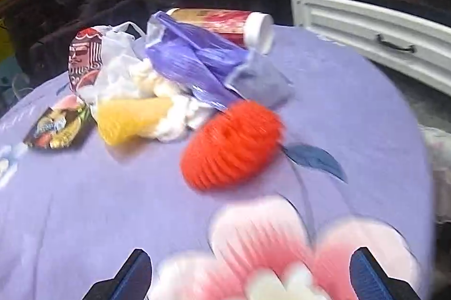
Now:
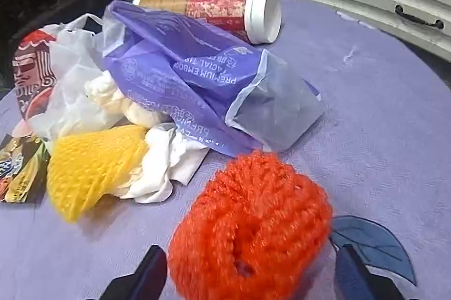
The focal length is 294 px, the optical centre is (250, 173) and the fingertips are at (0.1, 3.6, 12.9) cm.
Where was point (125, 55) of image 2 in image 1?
[163, 47]
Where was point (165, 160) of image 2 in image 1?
[184, 112]
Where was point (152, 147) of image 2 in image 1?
[175, 104]
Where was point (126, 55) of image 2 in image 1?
[164, 46]
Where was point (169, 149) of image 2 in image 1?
[187, 106]
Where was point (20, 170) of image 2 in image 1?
[63, 128]
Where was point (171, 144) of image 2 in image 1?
[189, 104]
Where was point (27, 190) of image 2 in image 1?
[72, 139]
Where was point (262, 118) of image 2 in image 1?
[248, 87]
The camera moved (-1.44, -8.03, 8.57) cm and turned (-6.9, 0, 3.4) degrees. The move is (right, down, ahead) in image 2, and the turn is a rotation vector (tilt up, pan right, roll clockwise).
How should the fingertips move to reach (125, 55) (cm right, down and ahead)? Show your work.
Match in image 1: (163, 47)
Lens distortion: too large to triangulate
Depth ≈ 17.9 cm
Right of the camera ≈ -8.7 cm
Down from the camera ≈ -8.2 cm
From the fingertips = (right, down, depth) - fingertips = (-8.7, -8.2, 17.9) - (0.1, 3.6, 12.9) = (-8.8, -11.8, 5.0) cm
Between the fingers? no
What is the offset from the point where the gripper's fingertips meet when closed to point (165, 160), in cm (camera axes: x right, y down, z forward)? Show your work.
Match in image 1: (184, 112)
Lens distortion: small
With the camera's turn undone = (184, 112) rotated by (6.9, 0, -3.4) degrees = (177, 78)
Shift in y = 78 - 160 = -82 px
Pixels from centre = 78 - 173 = -95 px
Depth = (focal length · move down - pixels from centre · move ahead) / shift = (294 · (-8.03) - (-95) · 8.57) / (-82) = (-2360.82 - (-814.15)) / (-82) = -1546.67 / (-82) = 18.9 cm
Right of the camera ≈ -5.7 cm
Down from the camera ≈ -0.9 cm
From the fingertips = (right, down, depth) - fingertips = (-5.7, -0.9, 18.9) - (0.1, 3.6, 12.9) = (-5.8, -4.5, 6.0) cm
Between the fingers? no
